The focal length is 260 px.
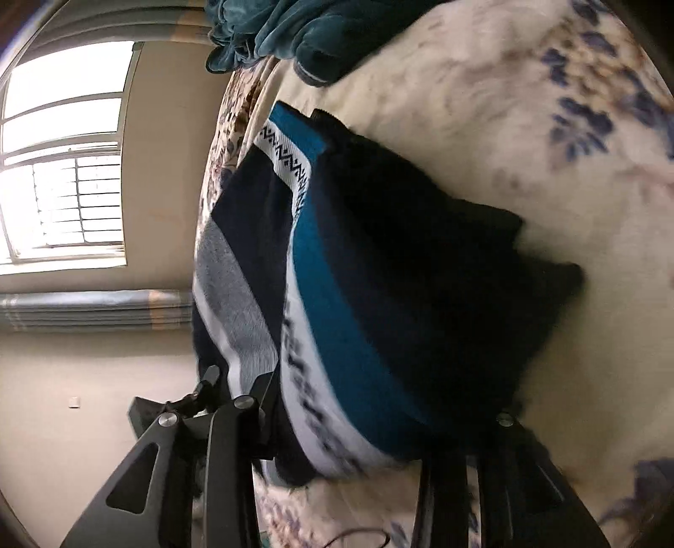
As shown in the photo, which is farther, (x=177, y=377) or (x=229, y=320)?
(x=177, y=377)

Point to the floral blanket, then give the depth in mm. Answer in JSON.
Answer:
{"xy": [505, 105], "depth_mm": 85}

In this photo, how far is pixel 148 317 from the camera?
1.478 m

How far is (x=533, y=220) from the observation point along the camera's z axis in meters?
0.084

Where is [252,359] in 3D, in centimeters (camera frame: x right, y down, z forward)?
(-7.2, 6.9, 19.8)

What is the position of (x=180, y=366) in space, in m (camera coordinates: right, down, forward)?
(-1.237, 0.701, 1.626)

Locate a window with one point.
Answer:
(63, 160)

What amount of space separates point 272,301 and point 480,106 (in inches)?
7.24

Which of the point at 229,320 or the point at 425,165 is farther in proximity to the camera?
the point at 229,320

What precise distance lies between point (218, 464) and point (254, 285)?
150 millimetres

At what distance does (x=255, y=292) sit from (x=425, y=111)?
178 millimetres

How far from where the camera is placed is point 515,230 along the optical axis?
0.092m

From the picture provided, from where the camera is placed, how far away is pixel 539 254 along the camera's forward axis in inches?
3.27

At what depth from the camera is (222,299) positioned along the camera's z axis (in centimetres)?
22.0

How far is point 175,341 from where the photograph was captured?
1.724 meters

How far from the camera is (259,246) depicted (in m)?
0.180

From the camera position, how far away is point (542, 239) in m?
0.082

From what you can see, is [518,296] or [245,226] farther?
[245,226]

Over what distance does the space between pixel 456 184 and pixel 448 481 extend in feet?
0.429
